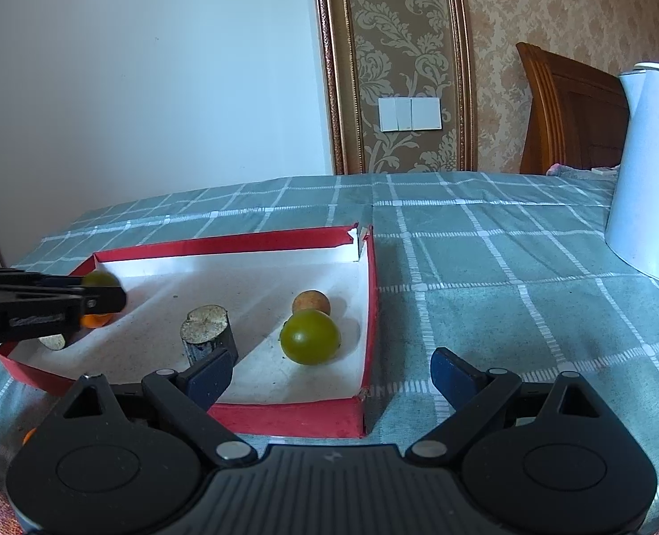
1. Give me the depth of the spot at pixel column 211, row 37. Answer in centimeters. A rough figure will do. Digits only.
67
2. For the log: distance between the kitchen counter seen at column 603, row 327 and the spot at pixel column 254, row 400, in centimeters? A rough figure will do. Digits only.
kitchen counter not visible
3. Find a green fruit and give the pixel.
column 310, row 337
